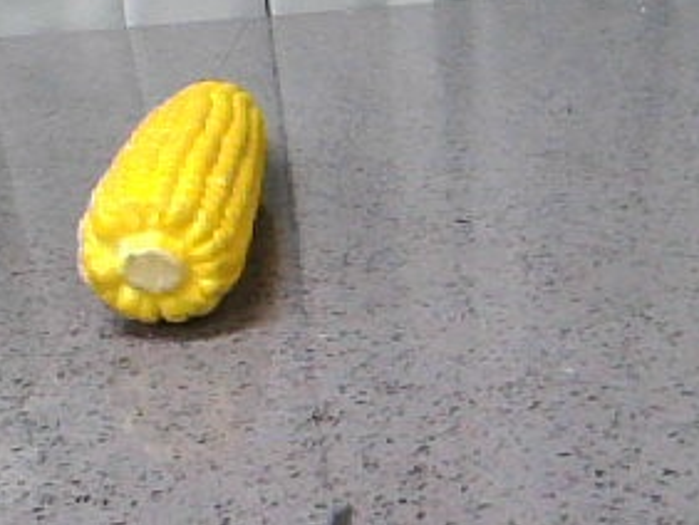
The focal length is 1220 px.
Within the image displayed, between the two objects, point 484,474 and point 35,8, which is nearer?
point 484,474

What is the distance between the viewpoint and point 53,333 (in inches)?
14.75

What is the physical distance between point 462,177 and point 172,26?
358 mm

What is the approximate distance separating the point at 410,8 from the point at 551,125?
25.3 centimetres

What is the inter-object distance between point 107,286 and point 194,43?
39.2cm

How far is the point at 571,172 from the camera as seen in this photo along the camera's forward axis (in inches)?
18.31

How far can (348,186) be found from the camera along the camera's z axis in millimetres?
473

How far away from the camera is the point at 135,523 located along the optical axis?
0.28 meters

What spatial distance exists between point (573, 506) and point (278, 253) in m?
0.17

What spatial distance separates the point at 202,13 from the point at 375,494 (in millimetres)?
544

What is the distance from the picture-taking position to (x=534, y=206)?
437 millimetres

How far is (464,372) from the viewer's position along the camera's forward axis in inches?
12.96

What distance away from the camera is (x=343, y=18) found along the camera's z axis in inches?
29.13

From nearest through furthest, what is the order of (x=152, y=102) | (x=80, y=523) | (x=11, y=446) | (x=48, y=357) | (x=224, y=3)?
(x=80, y=523) → (x=11, y=446) → (x=48, y=357) → (x=152, y=102) → (x=224, y=3)

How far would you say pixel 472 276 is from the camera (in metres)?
0.39

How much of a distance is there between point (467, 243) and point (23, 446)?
16.7cm

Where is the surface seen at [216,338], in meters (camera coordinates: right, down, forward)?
(-0.040, 0.023, 0.361)

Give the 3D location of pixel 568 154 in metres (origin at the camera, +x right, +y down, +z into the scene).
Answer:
(0.085, -0.042, 0.483)

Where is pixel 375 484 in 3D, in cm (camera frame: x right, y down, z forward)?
(0.6, 5.2, 28.4)

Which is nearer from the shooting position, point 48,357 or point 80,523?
point 80,523

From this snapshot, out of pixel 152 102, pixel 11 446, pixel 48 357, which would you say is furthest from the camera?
pixel 152 102

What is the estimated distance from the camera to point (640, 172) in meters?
0.46

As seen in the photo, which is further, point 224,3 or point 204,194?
point 224,3
